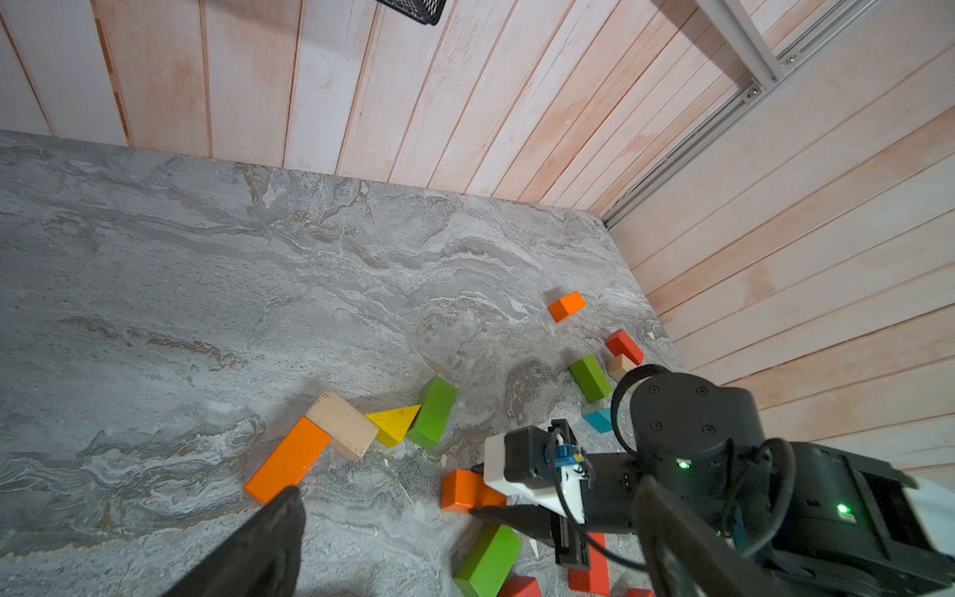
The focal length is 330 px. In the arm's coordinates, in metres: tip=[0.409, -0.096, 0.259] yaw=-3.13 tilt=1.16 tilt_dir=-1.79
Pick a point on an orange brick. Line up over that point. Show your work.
Orange brick: pixel (293, 456)
Spot straight below the gripper: (324, 542)
Gap right in the picture: about -0.039 m
Gap up in the picture: about 0.049 m
Picture right, in the arm's axes = (cos(yaw), sin(yaw)) = (cos(-3.13), sin(-3.13)) = (-1.000, -0.012)
Picture up, in the arm's axes = (-sin(yaw), cos(yaw)) = (0.012, -1.000)
Move = gap right * picture right + gap up * picture up = -0.039 * (-1.000, -0.012) + 0.049 * (0.012, -1.000) = (0.040, -0.049) m
Goal = tip + move = (0.409, -0.096) + (0.040, -0.049) = (0.449, -0.145) m
Length of the move = sqrt(0.040^2 + (-0.049)^2) = 0.063 m
Lined up before moving (within 0.02 m)? 0.063 >= 0.02, so no
